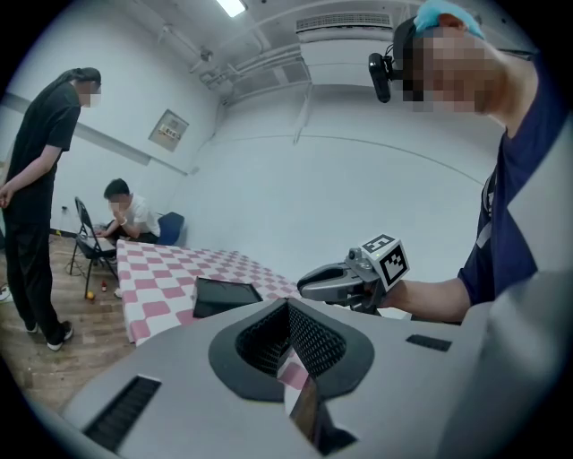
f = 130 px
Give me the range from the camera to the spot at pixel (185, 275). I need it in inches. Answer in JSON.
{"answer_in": 21.1}

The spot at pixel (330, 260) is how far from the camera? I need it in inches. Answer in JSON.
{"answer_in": 38.6}

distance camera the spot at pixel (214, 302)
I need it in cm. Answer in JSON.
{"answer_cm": 37.0}

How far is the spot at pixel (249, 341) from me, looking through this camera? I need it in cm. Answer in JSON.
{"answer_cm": 6.3}

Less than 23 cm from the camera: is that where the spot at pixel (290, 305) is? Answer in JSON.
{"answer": true}

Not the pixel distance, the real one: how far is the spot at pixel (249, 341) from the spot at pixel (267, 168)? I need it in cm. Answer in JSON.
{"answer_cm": 148.8}

